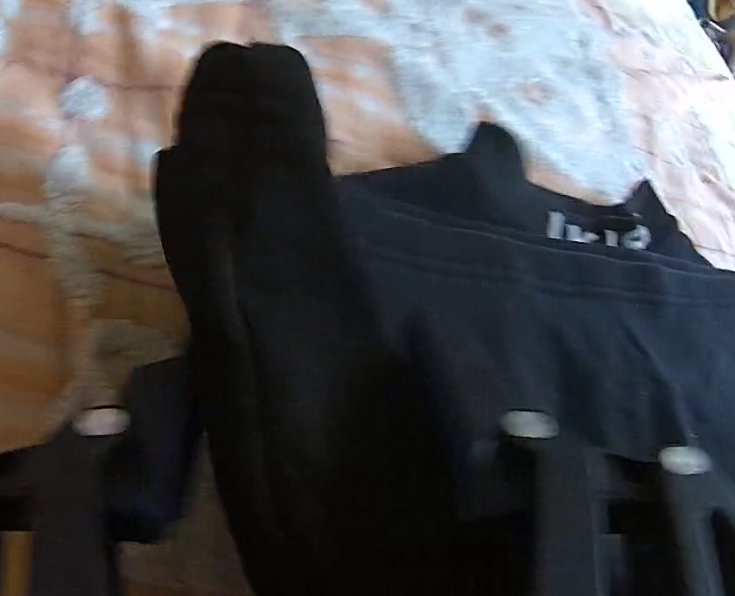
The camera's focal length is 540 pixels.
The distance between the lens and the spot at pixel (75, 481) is 6.5 centimetres.
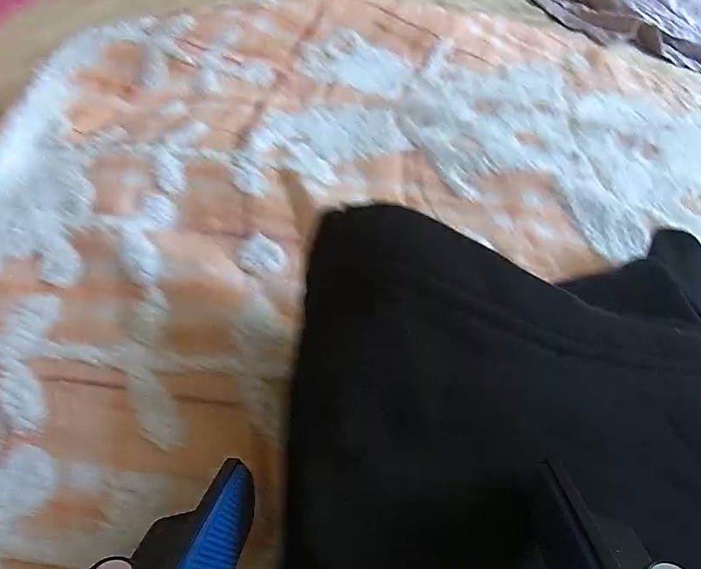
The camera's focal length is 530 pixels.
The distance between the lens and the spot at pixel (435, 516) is 10.3 centimetres.
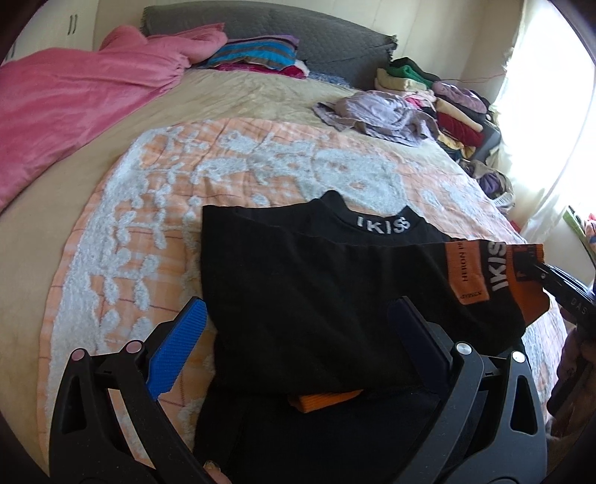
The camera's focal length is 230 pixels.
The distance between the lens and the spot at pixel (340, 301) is 17.6 centimetres.
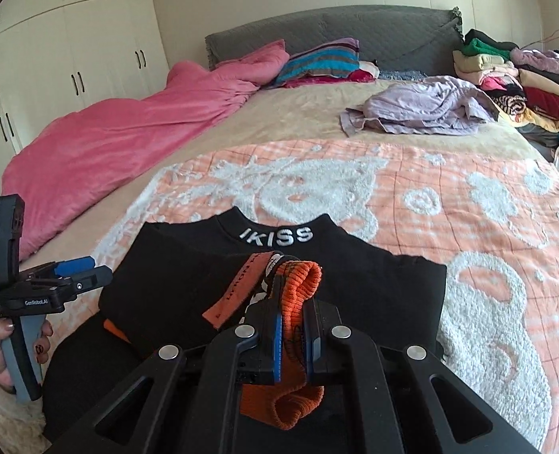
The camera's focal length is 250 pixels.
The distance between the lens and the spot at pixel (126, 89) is 177.0 centimetres.
